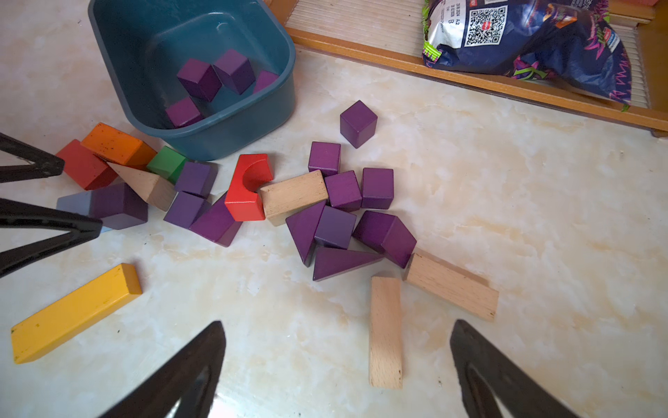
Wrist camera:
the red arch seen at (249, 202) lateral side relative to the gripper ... left
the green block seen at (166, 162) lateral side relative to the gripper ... left
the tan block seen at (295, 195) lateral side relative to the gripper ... left
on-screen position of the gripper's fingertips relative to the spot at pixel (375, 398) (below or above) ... above
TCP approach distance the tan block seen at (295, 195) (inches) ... 5.3
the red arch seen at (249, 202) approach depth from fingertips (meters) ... 0.117
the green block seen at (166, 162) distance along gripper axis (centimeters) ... 17.3
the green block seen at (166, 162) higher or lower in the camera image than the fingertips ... higher
